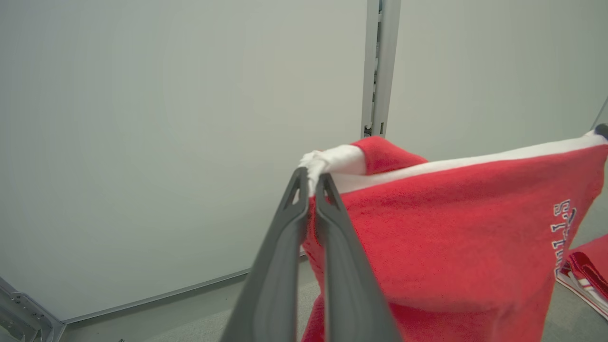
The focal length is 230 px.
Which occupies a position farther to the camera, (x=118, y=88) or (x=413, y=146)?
(x=413, y=146)

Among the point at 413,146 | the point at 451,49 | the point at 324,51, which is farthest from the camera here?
the point at 413,146

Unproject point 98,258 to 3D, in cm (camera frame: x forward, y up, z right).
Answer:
(57.3, -24.5, -53.0)

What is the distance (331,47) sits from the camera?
1.592ft

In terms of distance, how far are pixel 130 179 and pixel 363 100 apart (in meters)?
0.561

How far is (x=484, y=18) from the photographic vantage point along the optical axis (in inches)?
20.64

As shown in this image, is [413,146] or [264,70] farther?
[413,146]

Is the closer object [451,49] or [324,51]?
[324,51]

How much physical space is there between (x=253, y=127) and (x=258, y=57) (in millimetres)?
145

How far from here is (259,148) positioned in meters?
0.546

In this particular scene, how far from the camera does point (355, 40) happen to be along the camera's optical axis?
49.0 centimetres

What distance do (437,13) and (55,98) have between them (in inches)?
31.01

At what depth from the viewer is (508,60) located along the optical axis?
59.0 centimetres

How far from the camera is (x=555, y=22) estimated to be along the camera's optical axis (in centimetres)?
54.4

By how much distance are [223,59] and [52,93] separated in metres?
0.314

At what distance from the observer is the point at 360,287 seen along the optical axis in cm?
5.7

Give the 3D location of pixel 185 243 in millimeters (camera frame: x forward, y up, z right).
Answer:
(615, -217, -316)

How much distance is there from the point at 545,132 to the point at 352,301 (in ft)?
3.493

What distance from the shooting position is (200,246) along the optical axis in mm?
630

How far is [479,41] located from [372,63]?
0.284 metres

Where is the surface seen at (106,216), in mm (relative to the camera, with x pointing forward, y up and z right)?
(531, -127, -466)

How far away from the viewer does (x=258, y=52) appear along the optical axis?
45.4 cm

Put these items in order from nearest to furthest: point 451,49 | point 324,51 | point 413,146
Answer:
point 324,51 → point 451,49 → point 413,146
